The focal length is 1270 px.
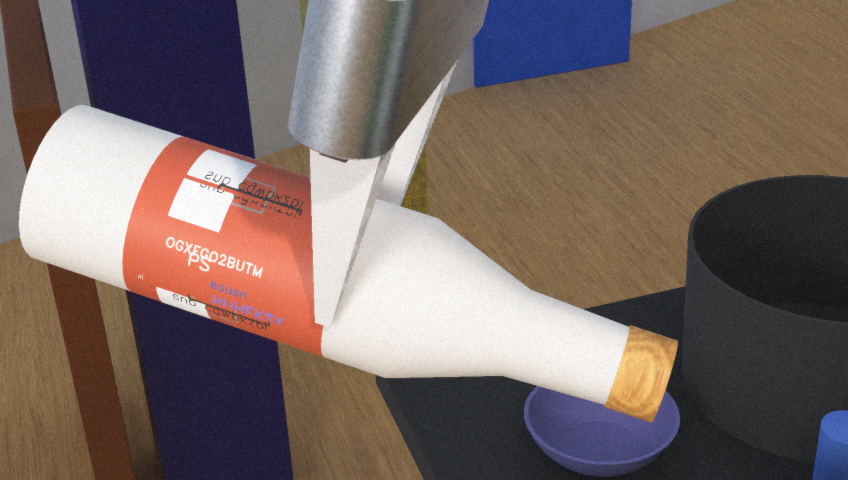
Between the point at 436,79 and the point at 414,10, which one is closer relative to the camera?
the point at 414,10

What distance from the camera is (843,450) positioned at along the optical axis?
29.56 inches

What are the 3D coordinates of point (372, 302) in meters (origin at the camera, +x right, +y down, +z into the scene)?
(-0.017, 0.021, 0.425)

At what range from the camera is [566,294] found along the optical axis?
9.037 feet

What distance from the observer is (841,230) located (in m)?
0.968

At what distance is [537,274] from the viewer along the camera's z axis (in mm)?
2828

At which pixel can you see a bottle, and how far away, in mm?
(262, 275), 431 mm

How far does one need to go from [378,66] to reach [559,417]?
1.906ft

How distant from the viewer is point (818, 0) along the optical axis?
421.7 cm

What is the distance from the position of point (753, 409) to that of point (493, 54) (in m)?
2.898

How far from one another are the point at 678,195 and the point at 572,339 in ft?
9.011

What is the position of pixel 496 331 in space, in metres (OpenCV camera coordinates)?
(0.025, 0.031, 0.431)

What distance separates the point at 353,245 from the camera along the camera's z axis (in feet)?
1.310

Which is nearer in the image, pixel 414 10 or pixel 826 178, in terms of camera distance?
pixel 414 10

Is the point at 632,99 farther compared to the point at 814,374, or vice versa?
the point at 632,99

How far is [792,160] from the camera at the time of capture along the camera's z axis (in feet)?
10.656

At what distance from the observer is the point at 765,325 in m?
0.813

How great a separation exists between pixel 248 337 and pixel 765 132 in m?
1.915
